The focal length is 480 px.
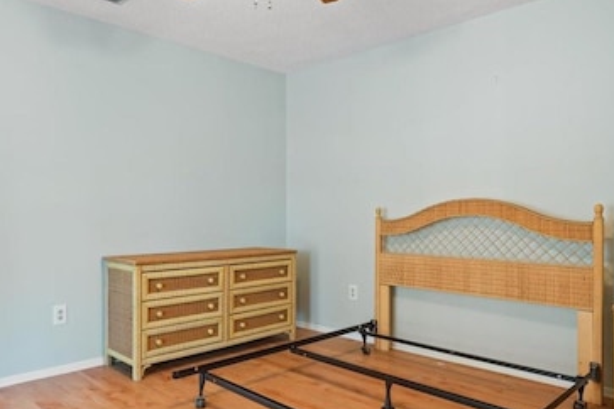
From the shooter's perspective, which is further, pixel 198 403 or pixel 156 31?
pixel 156 31

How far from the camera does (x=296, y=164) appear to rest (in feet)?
14.3

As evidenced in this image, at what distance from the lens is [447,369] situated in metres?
3.13

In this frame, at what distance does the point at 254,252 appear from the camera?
361cm

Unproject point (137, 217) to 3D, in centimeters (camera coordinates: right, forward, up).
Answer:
(-121, 337, -9)

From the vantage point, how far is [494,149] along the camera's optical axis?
3.15 metres

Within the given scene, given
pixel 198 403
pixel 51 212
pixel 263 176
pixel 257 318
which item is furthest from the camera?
pixel 263 176

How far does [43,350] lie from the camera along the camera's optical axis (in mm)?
2863

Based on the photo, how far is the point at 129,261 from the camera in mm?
2898

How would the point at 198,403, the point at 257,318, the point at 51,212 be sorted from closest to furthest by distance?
the point at 198,403 < the point at 51,212 < the point at 257,318

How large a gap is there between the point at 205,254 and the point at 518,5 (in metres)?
2.60

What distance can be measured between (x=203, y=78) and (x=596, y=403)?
3.34m

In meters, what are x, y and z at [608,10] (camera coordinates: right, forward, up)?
(1.63, 2.75, 1.05)

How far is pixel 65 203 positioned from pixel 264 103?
194 centimetres

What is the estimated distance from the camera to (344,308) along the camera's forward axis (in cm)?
394

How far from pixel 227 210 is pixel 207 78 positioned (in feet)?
3.49

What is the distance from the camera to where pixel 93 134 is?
313 centimetres

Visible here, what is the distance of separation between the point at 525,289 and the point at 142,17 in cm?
292

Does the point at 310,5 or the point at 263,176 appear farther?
the point at 263,176

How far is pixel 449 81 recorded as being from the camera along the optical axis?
3.37 metres

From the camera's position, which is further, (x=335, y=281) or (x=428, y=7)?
(x=335, y=281)

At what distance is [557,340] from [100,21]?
11.4 ft

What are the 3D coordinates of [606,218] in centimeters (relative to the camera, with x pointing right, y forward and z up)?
(164, 273, -8)
